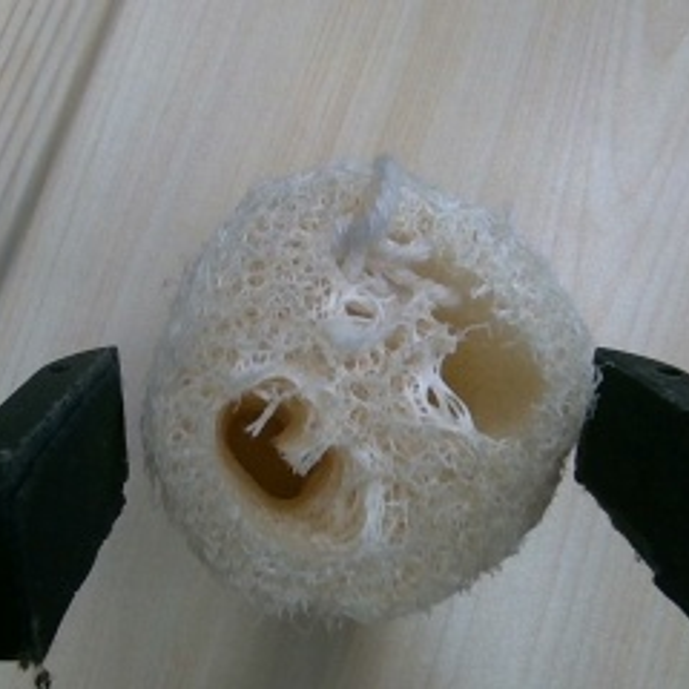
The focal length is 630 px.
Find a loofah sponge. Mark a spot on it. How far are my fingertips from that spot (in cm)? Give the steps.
Where the fingertips would meet: at (351, 386), depth ≈ 11.4 cm
Loofah sponge: at (371, 380), depth ≈ 8.2 cm
Ahead = object depth - fingertip depth = 8.2 - 11.4 = -3.2 cm
Right of the fingertips ≈ 0.0 cm
Down from the fingertips ≈ -0.3 cm
Distance = √(ahead² + right² + down²) = √((-3.2)² + 0.0² + (-0.3)²) = 3.2 cm
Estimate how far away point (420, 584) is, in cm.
8.4
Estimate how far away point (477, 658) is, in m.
0.153
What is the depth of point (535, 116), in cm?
17.1
